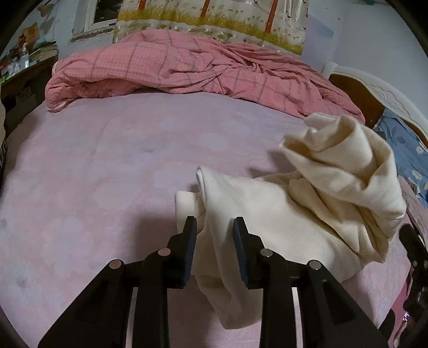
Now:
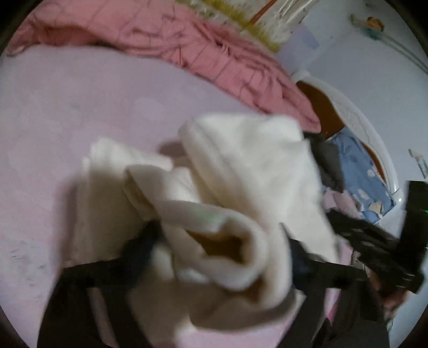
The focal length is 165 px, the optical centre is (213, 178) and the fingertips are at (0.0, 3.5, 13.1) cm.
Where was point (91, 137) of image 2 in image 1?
[171, 174]
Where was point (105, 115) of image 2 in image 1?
[177, 154]
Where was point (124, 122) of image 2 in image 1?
[197, 157]
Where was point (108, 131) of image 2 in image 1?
[185, 167]
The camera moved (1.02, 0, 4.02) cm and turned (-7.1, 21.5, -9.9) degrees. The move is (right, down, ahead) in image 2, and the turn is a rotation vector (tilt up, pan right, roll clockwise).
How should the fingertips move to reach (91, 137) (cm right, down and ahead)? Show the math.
In image 1: (171, 174)
Lens distortion: too large to triangulate
Depth by eye ≈ 15.5 cm
Right of the camera ≈ -14.9 cm
Down from the camera ≈ -5.0 cm
Offset = (right, down, depth) - fingertips = (-14.9, -5.0, 15.5) - (0.0, 3.5, 13.1) = (-14.9, -8.5, 2.4) cm
Would closing now pinch that exact spot? no
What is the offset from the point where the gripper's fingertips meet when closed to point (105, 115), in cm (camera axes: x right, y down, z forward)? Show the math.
In image 1: (177, 154)
Lens distortion: too large to triangulate
Depth by eye ≈ 18.6 cm
Right of the camera ≈ -15.4 cm
Down from the camera ≈ -9.1 cm
Offset = (right, down, depth) - fingertips = (-15.4, -9.1, 18.6) - (0.0, 3.5, 13.1) = (-15.4, -12.6, 5.5) cm
Would closing now pinch that exact spot? no
